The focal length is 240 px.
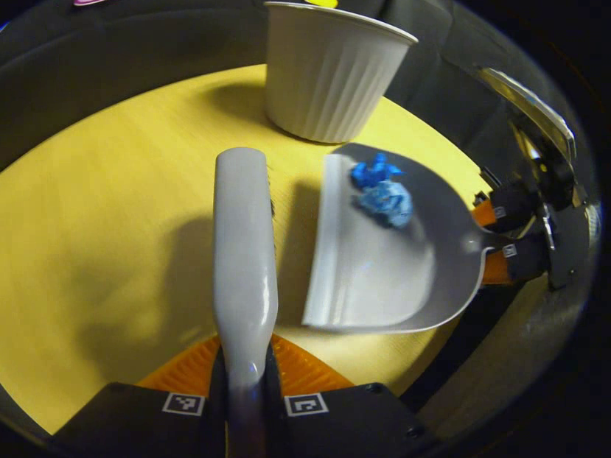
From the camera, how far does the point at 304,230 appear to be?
264mm

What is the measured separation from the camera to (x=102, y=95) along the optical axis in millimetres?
233

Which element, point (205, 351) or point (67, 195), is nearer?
point (205, 351)

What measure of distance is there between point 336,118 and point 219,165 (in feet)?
0.717

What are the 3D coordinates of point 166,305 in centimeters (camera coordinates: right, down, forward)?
(-12.5, 8.4, 18.0)

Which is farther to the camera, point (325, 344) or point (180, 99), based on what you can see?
point (180, 99)

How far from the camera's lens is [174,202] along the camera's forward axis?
230mm

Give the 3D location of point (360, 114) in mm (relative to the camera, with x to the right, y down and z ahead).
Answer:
(85, -175, 286)

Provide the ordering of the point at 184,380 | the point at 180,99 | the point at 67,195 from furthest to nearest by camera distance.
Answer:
1. the point at 180,99
2. the point at 67,195
3. the point at 184,380

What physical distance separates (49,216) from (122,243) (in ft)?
0.449

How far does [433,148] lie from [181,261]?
1.692 feet

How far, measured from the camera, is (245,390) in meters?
0.090

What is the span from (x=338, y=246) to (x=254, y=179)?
141 mm

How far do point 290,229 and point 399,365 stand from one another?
0.751 feet

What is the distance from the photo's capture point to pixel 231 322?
0.336 feet

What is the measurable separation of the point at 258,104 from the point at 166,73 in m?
0.206

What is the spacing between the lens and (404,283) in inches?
9.80

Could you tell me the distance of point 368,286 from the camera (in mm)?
237

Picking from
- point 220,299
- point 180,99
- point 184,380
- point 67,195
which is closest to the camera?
point 184,380

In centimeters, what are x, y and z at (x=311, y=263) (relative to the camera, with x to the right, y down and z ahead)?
(0.7, 4.1, 24.8)

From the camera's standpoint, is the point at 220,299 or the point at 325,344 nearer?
the point at 220,299

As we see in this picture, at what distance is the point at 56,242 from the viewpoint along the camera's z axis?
0.513 ft

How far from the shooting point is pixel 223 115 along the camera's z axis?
1.037ft
